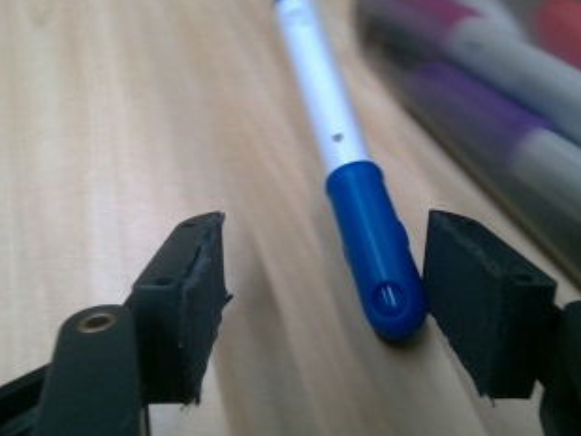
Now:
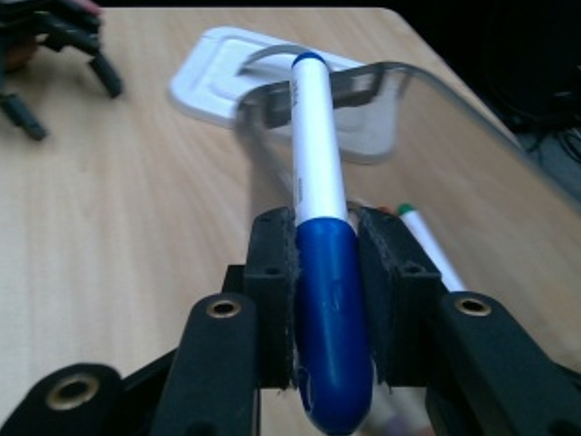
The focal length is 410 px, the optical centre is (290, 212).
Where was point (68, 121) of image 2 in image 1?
out of view
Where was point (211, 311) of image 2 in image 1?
on the gripper
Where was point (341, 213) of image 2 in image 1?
moved
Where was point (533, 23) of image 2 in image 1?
out of view
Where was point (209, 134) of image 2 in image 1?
out of view
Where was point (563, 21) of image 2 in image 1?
out of view
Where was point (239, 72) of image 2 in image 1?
out of view
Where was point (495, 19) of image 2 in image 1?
out of view
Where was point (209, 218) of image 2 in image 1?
[267, 8]
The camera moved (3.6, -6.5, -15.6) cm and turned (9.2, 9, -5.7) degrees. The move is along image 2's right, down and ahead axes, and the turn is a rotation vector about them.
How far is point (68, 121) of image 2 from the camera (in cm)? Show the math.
Match in image 1: out of view, so can't triangulate
Depth: about 37.6 cm
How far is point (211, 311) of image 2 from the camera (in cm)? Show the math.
Match in image 1: it moves with the camera, so can't triangulate
Depth: about 6.8 cm
